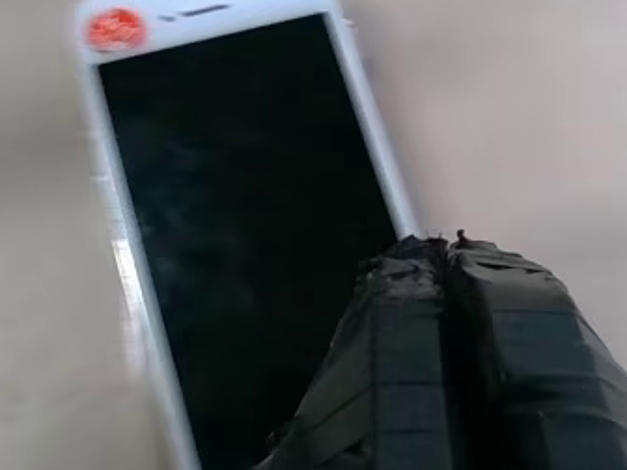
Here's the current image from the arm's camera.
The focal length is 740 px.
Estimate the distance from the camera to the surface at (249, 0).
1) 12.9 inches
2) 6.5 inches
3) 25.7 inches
2
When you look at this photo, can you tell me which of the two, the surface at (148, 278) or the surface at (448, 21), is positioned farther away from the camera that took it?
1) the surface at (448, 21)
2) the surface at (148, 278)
1
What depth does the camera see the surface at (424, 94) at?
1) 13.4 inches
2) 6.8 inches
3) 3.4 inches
2
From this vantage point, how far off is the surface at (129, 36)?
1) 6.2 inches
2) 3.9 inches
1
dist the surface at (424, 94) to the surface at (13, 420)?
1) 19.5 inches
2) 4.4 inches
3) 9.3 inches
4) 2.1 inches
2
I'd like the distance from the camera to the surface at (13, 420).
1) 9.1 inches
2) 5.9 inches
2
